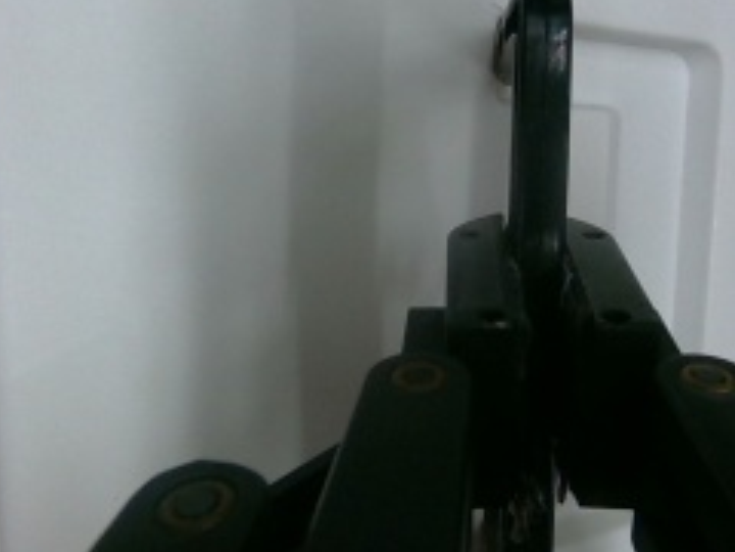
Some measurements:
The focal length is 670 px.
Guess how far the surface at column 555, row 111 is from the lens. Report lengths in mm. Approximately 86 mm.
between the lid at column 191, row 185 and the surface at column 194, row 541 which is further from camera The lid at column 191, row 185, I'd say.
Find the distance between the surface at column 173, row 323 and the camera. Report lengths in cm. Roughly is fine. The surface at column 173, row 323 sits about 17 cm away.
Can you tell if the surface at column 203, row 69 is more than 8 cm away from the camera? yes
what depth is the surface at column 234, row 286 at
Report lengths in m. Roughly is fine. About 0.17 m from the camera.
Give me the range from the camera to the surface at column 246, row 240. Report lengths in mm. Its depth is about 168 mm.
